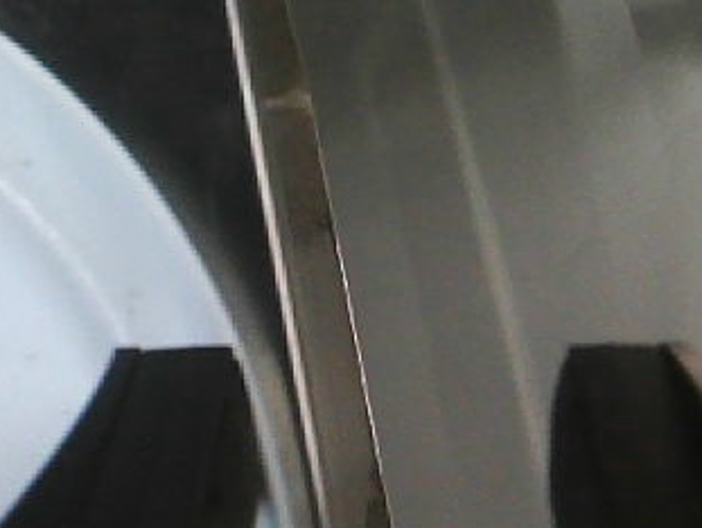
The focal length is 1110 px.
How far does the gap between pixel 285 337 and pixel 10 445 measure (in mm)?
38

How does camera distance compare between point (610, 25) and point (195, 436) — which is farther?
point (610, 25)

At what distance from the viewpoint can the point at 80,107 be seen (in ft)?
0.466

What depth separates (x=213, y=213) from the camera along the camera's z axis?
153 millimetres

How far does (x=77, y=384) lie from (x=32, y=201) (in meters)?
0.025

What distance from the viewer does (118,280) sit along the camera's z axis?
0.150m

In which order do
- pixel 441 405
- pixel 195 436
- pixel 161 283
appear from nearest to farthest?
pixel 195 436 → pixel 161 283 → pixel 441 405

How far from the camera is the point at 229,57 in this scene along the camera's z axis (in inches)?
6.14

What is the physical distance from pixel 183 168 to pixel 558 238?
0.860 m

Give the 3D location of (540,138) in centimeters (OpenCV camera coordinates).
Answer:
(17.1, -11.3, 100.0)

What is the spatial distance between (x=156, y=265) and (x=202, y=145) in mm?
19

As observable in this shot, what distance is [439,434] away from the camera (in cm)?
98.3

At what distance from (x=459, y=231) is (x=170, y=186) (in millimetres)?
857

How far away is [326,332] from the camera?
0.161m

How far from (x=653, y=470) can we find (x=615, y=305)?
0.906 m

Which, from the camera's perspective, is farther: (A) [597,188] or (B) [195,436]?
(A) [597,188]

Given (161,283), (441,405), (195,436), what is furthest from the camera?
(441,405)

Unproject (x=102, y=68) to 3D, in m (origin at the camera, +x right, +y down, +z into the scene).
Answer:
(-0.035, -0.028, 0.156)

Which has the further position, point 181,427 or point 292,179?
point 292,179

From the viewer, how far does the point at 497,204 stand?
39.36 inches

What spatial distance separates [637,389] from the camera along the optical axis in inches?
4.25

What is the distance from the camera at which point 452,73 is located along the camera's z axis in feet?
3.348

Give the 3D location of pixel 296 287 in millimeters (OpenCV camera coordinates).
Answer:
(-7, 3, 149)
